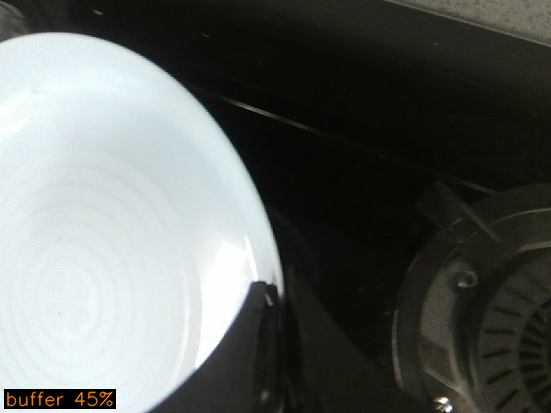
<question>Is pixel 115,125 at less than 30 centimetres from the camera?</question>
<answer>yes</answer>
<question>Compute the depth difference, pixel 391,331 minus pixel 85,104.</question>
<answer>9.4 centimetres</answer>
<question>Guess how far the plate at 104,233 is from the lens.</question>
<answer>14.3 centimetres</answer>
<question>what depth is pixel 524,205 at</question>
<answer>22.7 centimetres</answer>
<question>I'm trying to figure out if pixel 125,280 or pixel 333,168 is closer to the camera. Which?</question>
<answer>pixel 125,280</answer>
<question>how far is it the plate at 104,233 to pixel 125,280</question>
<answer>1.7 centimetres</answer>
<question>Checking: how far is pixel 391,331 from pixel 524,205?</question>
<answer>9.8 centimetres</answer>
